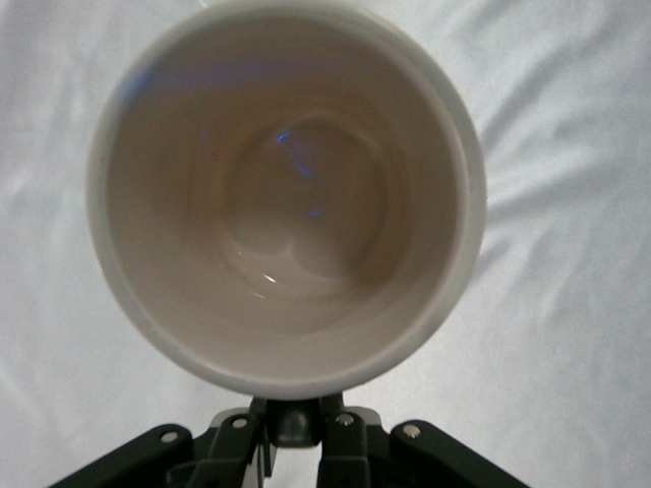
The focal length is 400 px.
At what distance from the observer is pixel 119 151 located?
0.327 feet

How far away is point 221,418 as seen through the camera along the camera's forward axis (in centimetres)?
12.2

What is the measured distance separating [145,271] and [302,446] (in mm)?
68

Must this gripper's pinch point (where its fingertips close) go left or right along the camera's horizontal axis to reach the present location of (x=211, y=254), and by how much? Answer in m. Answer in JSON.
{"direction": "left", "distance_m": 0.034}

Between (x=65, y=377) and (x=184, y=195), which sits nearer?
(x=184, y=195)

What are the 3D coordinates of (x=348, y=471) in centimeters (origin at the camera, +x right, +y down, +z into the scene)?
(0.5, 5.1, 8.8)

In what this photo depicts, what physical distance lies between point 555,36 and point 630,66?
5.6 centimetres

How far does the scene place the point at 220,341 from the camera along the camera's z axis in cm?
10.7

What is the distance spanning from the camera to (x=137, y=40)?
27.4 cm

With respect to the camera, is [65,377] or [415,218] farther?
[65,377]

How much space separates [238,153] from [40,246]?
20.8cm

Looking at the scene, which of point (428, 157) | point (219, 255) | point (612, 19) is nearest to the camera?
point (428, 157)

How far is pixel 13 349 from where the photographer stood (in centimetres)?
28.3

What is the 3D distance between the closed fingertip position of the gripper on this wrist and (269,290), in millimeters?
43

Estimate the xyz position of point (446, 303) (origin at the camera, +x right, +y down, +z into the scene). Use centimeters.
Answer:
(3.1, 1.5, 10.2)

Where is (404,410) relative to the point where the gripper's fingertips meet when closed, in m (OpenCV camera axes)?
(0.066, 0.058, 0.117)

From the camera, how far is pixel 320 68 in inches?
4.83

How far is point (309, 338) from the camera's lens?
12.2cm

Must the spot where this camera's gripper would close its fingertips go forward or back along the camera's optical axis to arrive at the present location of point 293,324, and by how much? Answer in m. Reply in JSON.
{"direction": "back", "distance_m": 0.031}

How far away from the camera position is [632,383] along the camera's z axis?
0.913ft

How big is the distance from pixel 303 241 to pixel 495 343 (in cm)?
18.2

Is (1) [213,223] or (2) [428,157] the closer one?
(2) [428,157]

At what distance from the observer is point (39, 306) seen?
0.923 ft

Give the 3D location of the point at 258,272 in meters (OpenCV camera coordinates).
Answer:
(-0.030, 0.012, 0.170)

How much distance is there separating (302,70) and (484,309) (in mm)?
218

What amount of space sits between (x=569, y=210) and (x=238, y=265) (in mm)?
236

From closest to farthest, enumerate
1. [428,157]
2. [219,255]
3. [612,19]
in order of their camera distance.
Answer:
[428,157] < [219,255] < [612,19]
